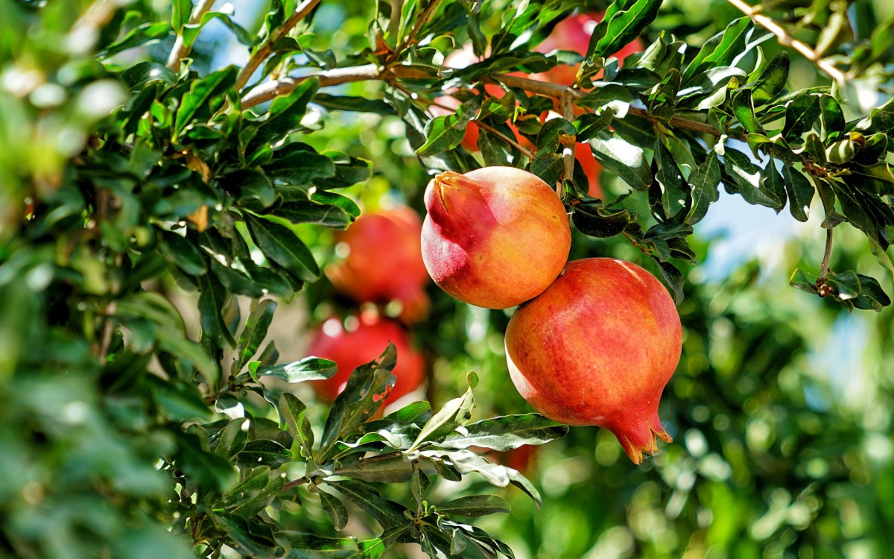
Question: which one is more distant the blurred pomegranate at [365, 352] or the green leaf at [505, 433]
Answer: blurred pomegranate

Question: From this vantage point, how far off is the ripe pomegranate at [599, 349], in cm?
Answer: 52

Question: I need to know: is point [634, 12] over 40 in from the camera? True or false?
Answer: False

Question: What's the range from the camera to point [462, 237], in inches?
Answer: 21

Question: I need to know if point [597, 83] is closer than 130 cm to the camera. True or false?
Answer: True

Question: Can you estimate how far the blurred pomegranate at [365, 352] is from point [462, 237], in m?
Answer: 0.33

